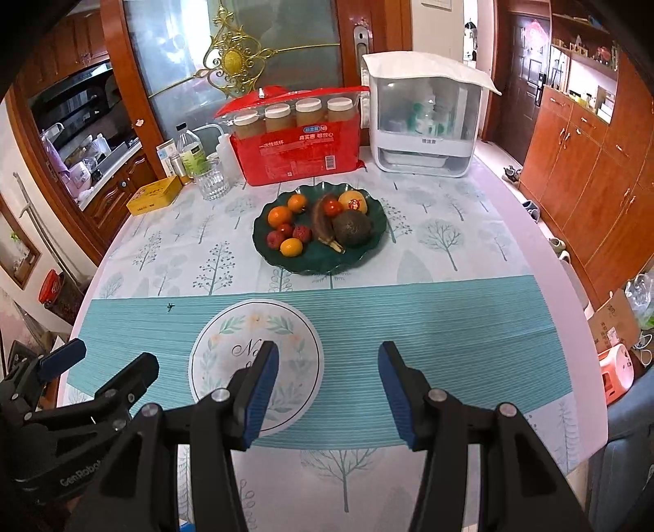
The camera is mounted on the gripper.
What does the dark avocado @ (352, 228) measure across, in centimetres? ~6.1 cm
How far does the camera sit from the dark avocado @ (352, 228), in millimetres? ~378 mm
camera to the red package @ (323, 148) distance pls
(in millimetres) ~504 mm
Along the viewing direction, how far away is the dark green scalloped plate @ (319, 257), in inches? ~16.2 in
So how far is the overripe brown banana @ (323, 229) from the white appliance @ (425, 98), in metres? ~0.379 m
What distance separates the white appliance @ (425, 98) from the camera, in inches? ~15.9 in
